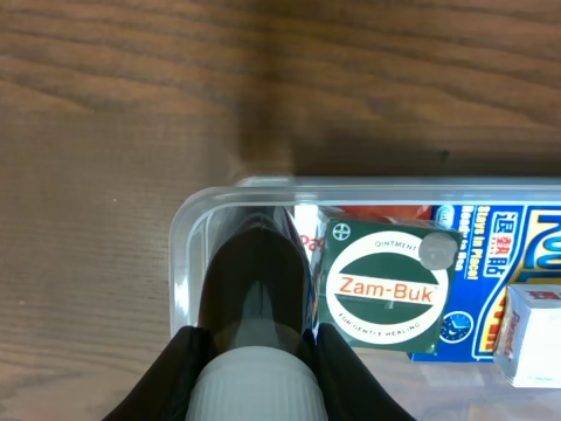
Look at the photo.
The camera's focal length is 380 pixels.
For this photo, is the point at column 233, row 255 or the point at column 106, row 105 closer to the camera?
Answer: the point at column 233, row 255
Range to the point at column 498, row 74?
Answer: 8.8 inches
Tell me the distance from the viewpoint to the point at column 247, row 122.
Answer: 8.8 inches
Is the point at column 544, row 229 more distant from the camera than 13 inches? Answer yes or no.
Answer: no
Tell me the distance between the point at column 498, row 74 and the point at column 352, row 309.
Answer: 6.1 inches
